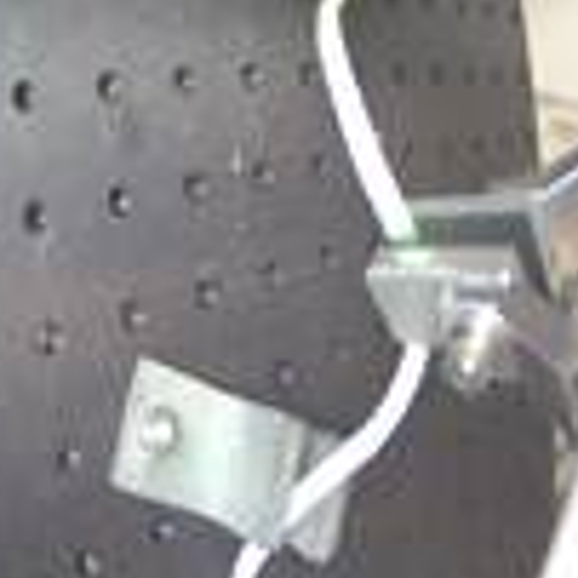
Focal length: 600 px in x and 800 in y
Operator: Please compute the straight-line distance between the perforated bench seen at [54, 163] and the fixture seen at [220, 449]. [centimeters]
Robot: approx 8.0 centimeters
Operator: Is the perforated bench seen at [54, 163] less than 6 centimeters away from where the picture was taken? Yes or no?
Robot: No
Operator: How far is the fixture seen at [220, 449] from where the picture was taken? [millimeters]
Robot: It's roughly 180 millimeters from the lens.
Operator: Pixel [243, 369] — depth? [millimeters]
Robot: 188 millimeters from the camera.
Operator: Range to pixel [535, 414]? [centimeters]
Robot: Somewhere near 30.3 centimeters.
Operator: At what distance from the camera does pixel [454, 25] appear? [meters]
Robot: It's about 0.257 meters away.
